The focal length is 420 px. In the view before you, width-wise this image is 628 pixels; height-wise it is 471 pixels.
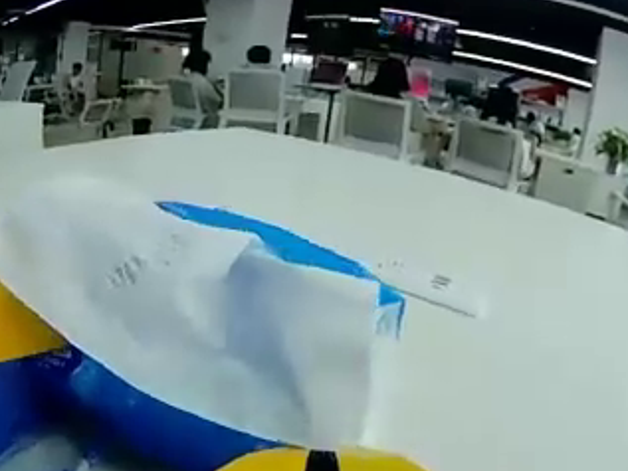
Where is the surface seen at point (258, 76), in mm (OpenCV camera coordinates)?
(-412, -1198, 2967)

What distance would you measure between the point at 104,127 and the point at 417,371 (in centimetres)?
454.6

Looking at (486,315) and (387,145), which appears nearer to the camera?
(486,315)

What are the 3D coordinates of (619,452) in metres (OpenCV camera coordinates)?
(0.157, 0.108, 0.150)

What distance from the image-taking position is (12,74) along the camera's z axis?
2091 mm

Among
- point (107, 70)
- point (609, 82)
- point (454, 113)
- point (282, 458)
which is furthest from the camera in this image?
point (107, 70)

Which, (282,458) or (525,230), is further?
(525,230)

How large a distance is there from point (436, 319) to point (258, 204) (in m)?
0.25

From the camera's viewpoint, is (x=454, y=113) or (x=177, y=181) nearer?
(x=177, y=181)

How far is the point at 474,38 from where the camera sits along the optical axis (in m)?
4.58

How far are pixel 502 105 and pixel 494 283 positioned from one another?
2.58 metres

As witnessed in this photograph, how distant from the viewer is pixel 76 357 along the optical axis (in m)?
0.13

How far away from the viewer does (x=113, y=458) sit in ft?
0.43

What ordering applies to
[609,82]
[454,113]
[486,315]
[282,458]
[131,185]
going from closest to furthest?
[282,458] < [486,315] < [131,185] < [454,113] < [609,82]

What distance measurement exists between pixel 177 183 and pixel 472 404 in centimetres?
43.4

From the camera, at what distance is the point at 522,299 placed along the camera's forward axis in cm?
31.1

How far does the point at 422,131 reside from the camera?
2.52 metres

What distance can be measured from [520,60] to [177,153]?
516.0cm

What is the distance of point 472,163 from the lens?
8.326 feet

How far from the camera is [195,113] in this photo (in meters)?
3.08

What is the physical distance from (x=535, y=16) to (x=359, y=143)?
11.814ft

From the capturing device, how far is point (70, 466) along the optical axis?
0.386 feet

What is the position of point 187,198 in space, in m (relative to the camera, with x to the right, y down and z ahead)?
(-0.139, -0.041, 0.446)
